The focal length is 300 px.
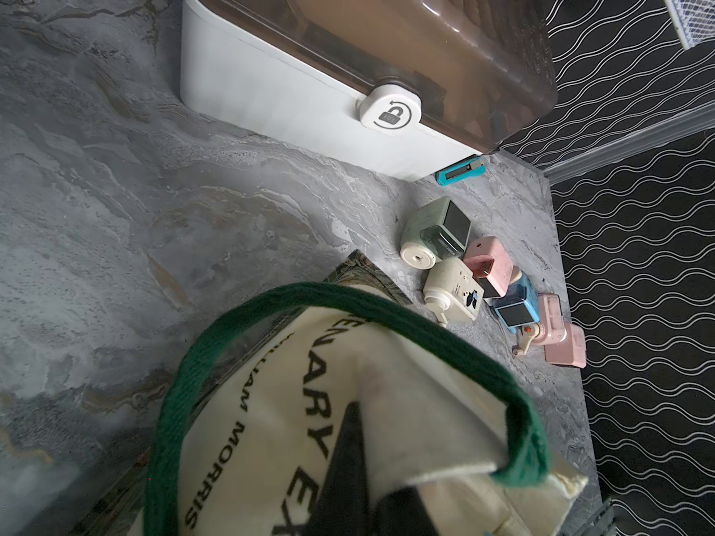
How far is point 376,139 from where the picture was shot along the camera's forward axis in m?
0.317

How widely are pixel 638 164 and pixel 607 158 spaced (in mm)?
62

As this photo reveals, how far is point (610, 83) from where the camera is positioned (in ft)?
1.645

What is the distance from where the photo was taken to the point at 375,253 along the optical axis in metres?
0.395

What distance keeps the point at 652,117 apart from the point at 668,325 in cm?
41.2

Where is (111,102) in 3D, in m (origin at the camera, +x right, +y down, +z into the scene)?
(-0.207, -0.132, 0.259)

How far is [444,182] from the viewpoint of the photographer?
1.629 feet

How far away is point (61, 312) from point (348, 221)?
0.265 m

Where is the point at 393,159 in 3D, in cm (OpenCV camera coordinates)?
(4.6, -12.8, 36.8)

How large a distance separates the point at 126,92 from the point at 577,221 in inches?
36.22

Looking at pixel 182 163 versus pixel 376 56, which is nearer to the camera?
pixel 376 56

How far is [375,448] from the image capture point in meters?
0.074

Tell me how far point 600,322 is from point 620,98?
0.466 m

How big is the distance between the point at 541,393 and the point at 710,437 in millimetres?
315

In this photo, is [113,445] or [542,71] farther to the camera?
[542,71]

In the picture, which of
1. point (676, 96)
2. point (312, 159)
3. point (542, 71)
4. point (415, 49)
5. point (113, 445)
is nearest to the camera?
point (415, 49)

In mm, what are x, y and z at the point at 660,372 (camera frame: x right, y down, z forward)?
(638, 206, 605)

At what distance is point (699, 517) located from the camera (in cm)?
55.2

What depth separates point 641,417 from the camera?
62.9 cm

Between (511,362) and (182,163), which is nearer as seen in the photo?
(182,163)

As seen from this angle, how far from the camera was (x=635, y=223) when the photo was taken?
2.145 feet

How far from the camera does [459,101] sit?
26.1 cm

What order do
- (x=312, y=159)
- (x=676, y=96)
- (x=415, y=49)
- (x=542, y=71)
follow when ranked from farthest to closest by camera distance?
(x=676, y=96)
(x=312, y=159)
(x=542, y=71)
(x=415, y=49)
